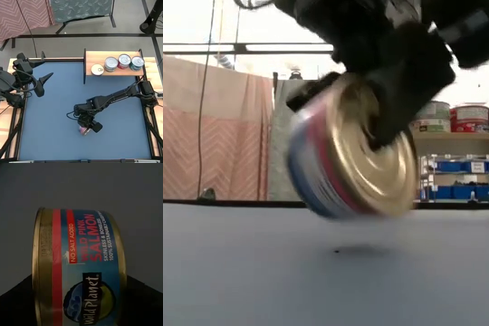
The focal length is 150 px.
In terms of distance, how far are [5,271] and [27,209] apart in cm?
8.4

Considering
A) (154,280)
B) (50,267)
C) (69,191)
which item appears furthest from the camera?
(69,191)

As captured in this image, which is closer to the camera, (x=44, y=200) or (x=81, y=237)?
(x=81, y=237)

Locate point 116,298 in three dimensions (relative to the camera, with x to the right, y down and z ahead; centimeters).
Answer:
(1.7, 2.6, 7.7)

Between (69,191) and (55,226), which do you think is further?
(69,191)

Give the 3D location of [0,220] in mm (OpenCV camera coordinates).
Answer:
(-109, -33, 194)

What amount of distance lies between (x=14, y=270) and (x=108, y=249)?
14.2 centimetres

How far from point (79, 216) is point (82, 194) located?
113mm

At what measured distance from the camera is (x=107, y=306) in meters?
0.076

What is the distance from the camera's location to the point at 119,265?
7.8cm

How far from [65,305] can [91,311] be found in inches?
0.52

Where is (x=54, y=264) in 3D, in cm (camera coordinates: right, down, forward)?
(-1.3, 0.9, 7.1)

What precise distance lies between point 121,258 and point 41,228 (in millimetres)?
44

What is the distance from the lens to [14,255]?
0.183 metres

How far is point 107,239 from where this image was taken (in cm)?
8.1

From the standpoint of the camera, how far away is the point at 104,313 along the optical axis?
78 mm

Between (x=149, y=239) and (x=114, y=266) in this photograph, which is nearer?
(x=114, y=266)

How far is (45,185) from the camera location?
0.651ft

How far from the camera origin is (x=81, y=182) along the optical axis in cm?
19.5

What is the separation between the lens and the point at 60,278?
2.78 inches

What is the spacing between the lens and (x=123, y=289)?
0.077 metres

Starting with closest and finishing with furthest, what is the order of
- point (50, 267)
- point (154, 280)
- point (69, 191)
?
point (50, 267), point (154, 280), point (69, 191)
